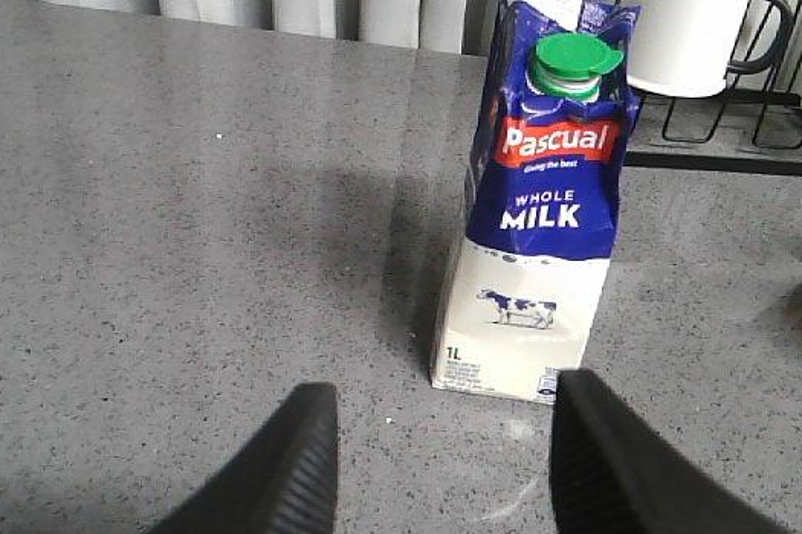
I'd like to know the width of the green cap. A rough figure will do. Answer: About 3 centimetres, judging by the image.
